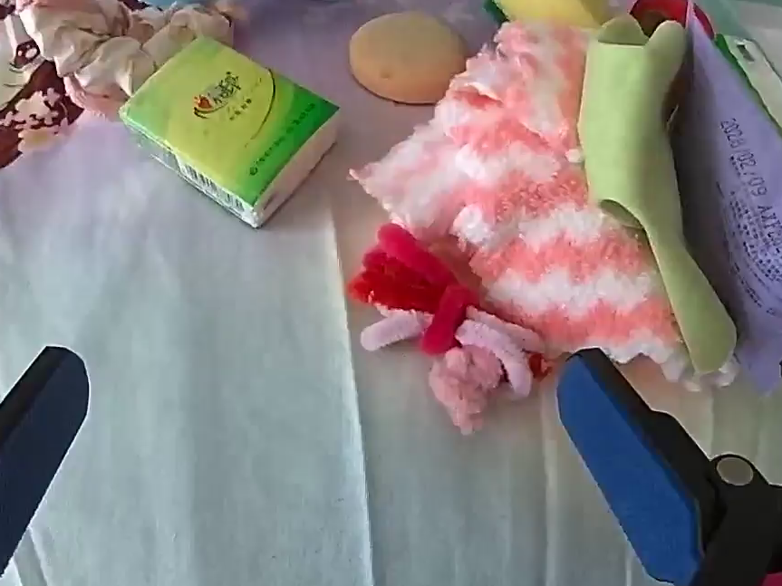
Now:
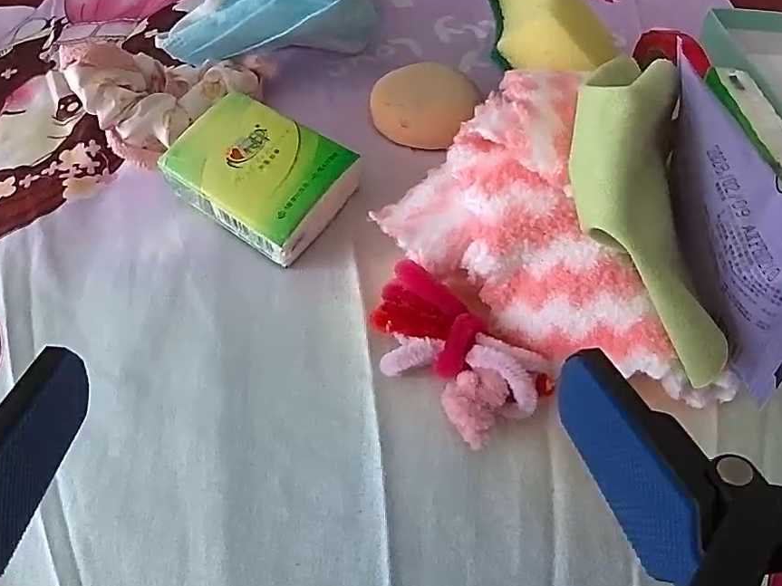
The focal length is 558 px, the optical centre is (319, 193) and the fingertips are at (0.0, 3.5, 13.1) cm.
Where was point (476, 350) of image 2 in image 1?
[467, 326]
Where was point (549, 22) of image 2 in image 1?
out of view
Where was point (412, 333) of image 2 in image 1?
[397, 305]
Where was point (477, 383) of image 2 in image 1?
[468, 362]
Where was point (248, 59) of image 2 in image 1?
[220, 2]
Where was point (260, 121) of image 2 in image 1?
[231, 68]
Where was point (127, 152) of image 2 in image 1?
[87, 101]
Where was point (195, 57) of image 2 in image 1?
out of view
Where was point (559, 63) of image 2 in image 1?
[560, 18]
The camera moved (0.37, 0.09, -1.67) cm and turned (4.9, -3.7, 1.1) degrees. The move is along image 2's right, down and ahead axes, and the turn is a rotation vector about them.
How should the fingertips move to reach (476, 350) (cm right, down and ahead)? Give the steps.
Match in image 1: (467, 326)
Lens distortion: small
Without the rotation = (467, 326) rotated by (-4.9, 3.7, -1.1) degrees = (514, 377)
Parallax in x = 514 − 476 = 38 px
Pixels from centre = 514 − 319 = 195 px
Depth = (focal length × move right − pixels from centre × move ahead) ÷ parallax = (558 × 0.37 − 195 × (-1.67)) ÷ 38 = (206.46 − (-325.65)) ÷ 38 = 532.11 ÷ 38 = 14.0 cm
Right of the camera ≈ 4.2 cm
Down from the camera ≈ 4.2 cm
From the fingertips = (right, down, depth) − fingertips = (4.2, 4.2, 14.0) − (0.0, 3.5, 13.1) = (4.2, 0.7, 0.9) cm
Is that point where the fingertips would close? maybe
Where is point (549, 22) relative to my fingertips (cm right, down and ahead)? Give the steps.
Match in image 1: out of view, so can't triangulate
Estimated depth ≈ 17.9 cm
Right of the camera ≈ 8.1 cm
Down from the camera ≈ -6.1 cm
From the fingertips = (right, down, depth) − fingertips = (8.1, -6.1, 17.9) − (0.0, 3.5, 13.1) = (8.1, -9.6, 4.8) cm
Is that point where the fingertips would close? no
